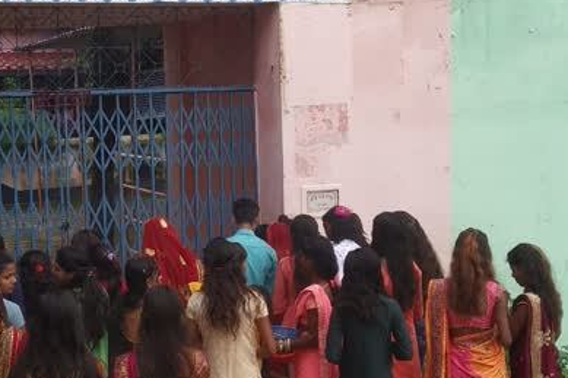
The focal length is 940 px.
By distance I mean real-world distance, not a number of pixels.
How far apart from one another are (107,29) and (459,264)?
7318 mm

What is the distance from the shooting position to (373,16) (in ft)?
22.6

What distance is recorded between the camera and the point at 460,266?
4.36 meters

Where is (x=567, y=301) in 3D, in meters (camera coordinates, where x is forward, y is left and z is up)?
(7.82, -2.28, -0.91)

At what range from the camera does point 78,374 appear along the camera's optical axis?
3.30 m

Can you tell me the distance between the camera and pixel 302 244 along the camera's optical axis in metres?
4.76

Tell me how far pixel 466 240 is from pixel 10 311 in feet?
6.75

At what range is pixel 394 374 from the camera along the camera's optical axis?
485cm

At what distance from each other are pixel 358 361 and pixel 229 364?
1.89 ft

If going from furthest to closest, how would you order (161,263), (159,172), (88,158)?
(159,172) > (88,158) > (161,263)

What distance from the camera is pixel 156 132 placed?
7.31 meters

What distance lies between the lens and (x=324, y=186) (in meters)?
6.83

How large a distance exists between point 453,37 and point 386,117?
84 cm

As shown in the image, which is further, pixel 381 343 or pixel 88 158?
pixel 88 158

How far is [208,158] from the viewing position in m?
6.94

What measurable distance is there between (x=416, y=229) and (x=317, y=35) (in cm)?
227

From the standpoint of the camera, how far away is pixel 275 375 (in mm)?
5224

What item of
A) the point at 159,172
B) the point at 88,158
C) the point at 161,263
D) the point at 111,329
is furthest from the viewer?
the point at 159,172

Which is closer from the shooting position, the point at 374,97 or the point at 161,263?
the point at 161,263

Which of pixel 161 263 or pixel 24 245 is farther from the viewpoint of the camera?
pixel 24 245

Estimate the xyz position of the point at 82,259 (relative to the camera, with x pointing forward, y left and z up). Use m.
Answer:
(4.27, 0.93, -0.32)

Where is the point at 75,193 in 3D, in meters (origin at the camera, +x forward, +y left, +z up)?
(7.02, 1.59, -0.03)

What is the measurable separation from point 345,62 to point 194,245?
176 cm
